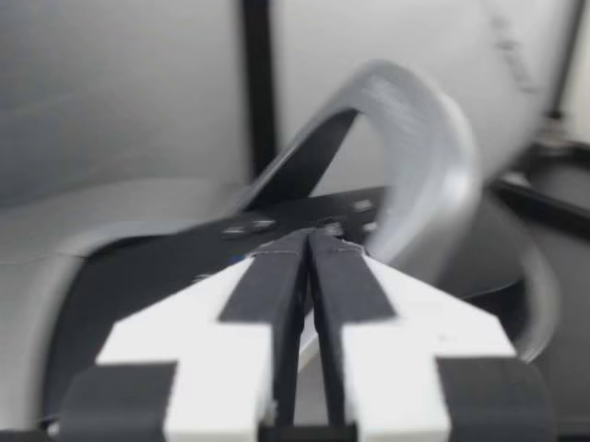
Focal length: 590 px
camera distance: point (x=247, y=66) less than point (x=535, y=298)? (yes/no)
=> No.
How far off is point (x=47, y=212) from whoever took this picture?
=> Approx. 274 millimetres.
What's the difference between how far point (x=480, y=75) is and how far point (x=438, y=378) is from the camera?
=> Approx. 565 millimetres.
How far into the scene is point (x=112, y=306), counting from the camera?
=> Approx. 204 millimetres.
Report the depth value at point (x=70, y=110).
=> Approx. 315 millimetres.
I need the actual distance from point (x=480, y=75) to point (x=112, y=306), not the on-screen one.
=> Approx. 520 millimetres.
